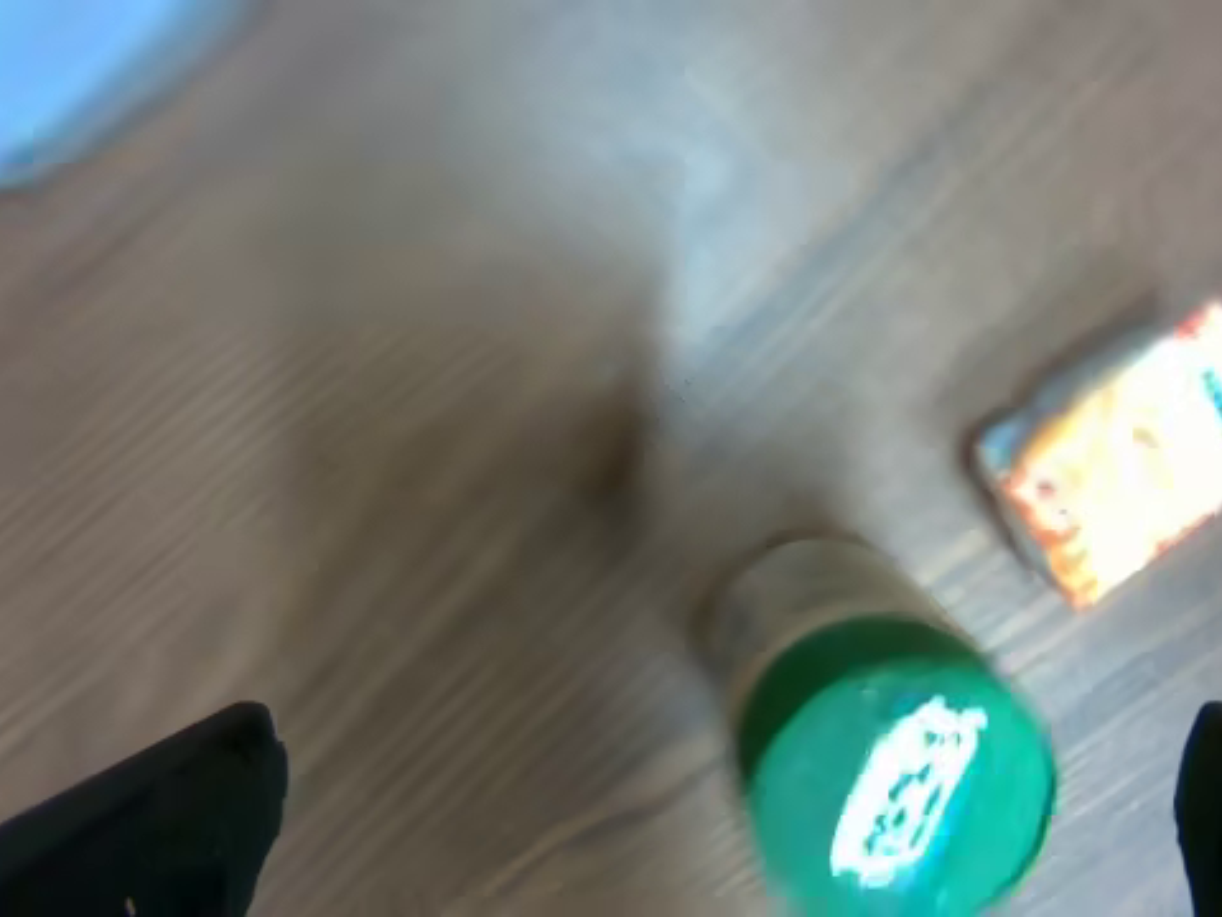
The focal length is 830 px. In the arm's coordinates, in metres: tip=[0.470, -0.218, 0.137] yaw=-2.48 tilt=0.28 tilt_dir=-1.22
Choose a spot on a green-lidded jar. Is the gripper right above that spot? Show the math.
Green-lidded jar: pixel (892, 739)
Spot straight below the gripper: (641, 486)
Error right in the image ≈ 0.047 m
Error up in the image ≈ -0.033 m
Image right, in the arm's axes = (cos(yaw), sin(yaw)) = (cos(-2.48), sin(-2.48)) = (-0.789, -0.614)
Image up, in the arm's axes = (-sin(yaw), cos(yaw)) = (0.614, -0.789)
Move = error right × image right + error up × image up = 0.047 × (-0.789, -0.614) + (-0.033) × (0.614, -0.789) = (-0.057, -0.003) m
New position = tip + move = (0.470, -0.218) + (-0.057, -0.003) = (0.413, -0.221) m
Length of the move = √((-0.057)² + (-0.003)²) = 0.057 m
Lined up (within 0.02 m)? 0.057 ≥ 0.02, so no
